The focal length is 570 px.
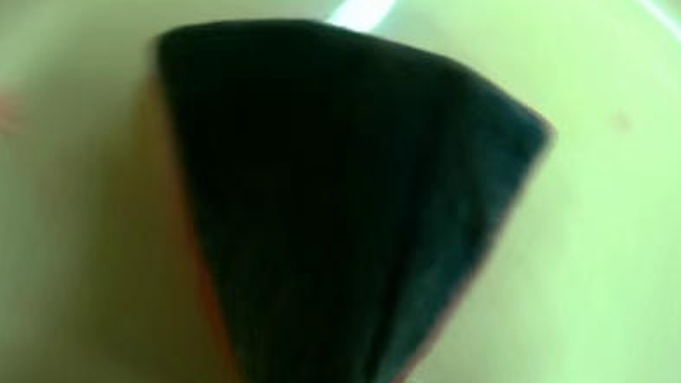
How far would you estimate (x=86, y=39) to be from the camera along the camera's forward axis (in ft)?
0.294

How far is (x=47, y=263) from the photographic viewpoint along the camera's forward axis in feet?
0.301

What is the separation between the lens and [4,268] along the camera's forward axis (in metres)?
0.091

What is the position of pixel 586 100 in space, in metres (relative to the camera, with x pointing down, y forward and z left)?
(-0.016, 0.104, -0.043)

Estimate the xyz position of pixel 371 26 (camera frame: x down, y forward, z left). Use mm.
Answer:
(-27, 95, -5)

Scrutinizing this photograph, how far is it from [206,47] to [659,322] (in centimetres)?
9.6

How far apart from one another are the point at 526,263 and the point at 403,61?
42 millimetres

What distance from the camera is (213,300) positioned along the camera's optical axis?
91 mm

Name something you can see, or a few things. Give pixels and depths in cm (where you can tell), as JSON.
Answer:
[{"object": "faint pink spots", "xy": [0, 107], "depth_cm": 8.9}, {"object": "sponge", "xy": [340, 262]}]

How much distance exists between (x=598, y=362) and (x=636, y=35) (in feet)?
0.199

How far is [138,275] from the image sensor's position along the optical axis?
93mm

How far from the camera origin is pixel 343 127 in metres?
0.092

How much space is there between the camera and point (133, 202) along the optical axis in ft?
0.307

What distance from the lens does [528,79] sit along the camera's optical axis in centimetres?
10.1

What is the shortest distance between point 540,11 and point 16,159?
93 mm
